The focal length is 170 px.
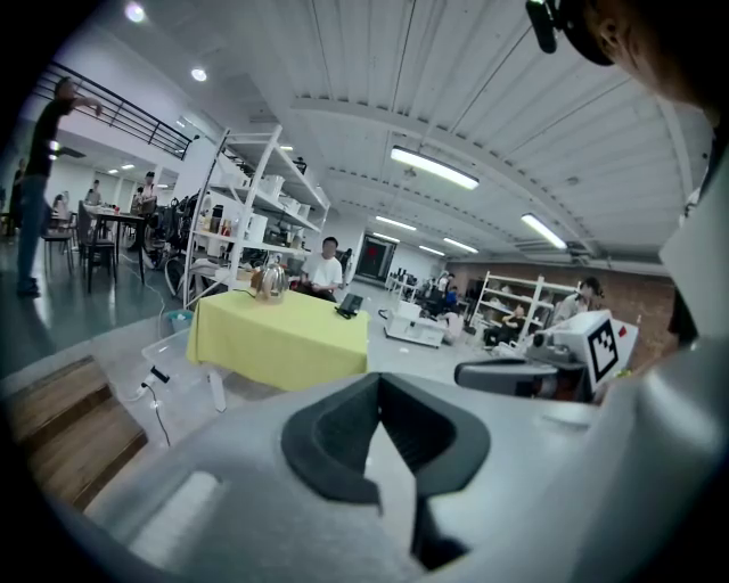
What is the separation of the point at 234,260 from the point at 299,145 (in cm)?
225.8

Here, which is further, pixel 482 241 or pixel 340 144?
pixel 482 241

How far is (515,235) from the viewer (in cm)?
344.4

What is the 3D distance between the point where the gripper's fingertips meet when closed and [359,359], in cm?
59.1

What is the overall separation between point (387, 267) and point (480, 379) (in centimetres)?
555.1

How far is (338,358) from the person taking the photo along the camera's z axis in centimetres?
64.5

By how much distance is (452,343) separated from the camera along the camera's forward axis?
11.092ft

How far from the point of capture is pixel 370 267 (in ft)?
18.375

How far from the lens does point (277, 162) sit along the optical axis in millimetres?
1366

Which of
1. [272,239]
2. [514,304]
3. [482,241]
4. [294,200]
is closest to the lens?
[272,239]

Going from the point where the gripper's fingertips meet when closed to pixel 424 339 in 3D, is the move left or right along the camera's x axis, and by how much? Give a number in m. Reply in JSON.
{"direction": "right", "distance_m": 0.876}

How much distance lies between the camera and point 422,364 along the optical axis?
2.259 meters

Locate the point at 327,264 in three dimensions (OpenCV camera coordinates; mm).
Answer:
(-632, -333, 2328)

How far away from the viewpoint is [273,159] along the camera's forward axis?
1321 millimetres

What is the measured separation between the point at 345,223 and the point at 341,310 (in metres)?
5.005

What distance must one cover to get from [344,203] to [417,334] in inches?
178.45

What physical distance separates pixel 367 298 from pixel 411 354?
2.915 meters

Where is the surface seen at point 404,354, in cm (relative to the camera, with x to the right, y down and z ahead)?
(47.4, 98.6, 244.6)

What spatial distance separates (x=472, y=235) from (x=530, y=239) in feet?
5.499

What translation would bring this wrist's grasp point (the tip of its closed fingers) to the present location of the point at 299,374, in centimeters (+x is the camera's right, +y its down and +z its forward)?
(-31.4, 30.1, 52.7)

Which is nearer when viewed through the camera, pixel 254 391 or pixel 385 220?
pixel 254 391

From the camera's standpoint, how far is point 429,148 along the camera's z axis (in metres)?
1.881

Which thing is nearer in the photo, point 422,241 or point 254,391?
point 254,391

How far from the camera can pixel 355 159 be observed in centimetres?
274.4

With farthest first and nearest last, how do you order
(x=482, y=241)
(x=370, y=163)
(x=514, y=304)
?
(x=482, y=241)
(x=514, y=304)
(x=370, y=163)

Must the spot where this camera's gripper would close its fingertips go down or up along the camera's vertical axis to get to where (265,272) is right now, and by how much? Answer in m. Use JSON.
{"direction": "up", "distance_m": 0.138}

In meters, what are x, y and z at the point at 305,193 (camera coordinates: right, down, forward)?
(-0.966, -1.379, 2.197)
